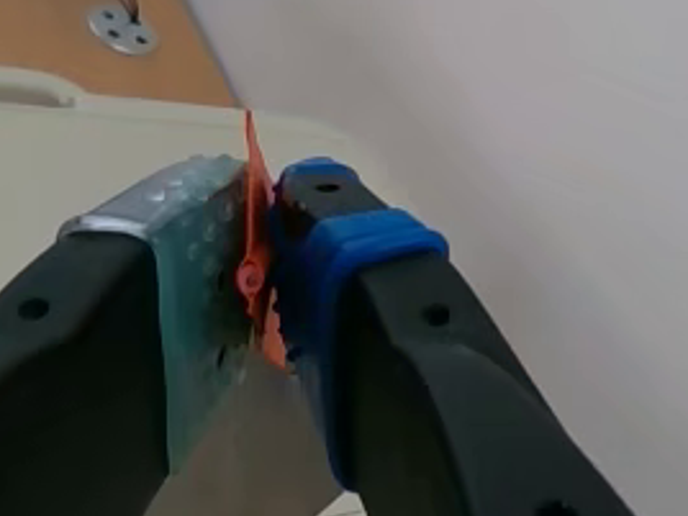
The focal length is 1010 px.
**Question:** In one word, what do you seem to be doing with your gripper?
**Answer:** Grasping

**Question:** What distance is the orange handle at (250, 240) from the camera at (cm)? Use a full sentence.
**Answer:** Relative to the camera, the orange handle at (250, 240) sits at a depth of 13 centimeters.

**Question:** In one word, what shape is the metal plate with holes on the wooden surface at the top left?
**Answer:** Round

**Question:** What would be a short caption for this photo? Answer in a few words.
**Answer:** Gripper pinching an orange object

